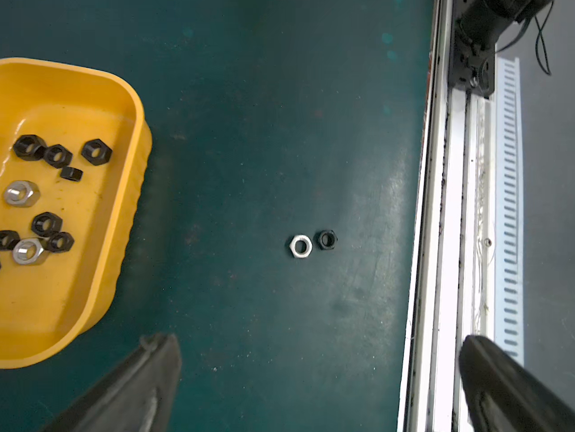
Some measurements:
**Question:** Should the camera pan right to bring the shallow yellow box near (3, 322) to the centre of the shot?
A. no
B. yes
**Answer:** A.

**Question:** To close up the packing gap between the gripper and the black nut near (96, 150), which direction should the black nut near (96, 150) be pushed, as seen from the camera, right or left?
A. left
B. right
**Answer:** B.

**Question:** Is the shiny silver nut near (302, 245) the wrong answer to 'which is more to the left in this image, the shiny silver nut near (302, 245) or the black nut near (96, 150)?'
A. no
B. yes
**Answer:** B.

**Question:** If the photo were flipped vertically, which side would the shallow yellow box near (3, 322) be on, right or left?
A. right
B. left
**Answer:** B.

